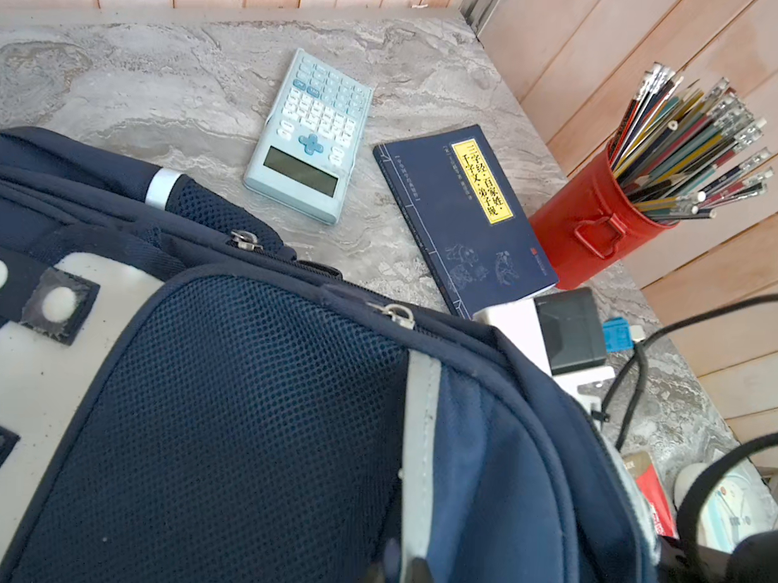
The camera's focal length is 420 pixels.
From this photo, how wide is the calculator at (x=302, y=162)?
7.8 centimetres

Which is nearer in depth, the calculator at (x=302, y=162) or the bag at (x=112, y=422)?
The bag, I think.

Please report the distance between the lens and the navy book at (x=445, y=177).
I'd estimate 43.4 centimetres.

